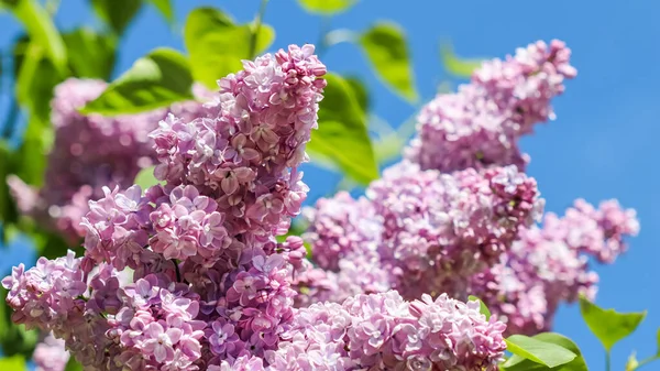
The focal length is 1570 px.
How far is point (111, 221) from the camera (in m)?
0.617
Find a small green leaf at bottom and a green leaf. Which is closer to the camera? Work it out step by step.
Small green leaf at bottom: pixel (608, 323), depth ~ 73.9 cm
Green leaf: pixel (146, 85), depth ~ 86.1 cm
Depths: 73.9 < 86.1
Closer to the camera: small green leaf at bottom
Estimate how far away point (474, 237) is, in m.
0.717
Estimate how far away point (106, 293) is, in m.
0.622
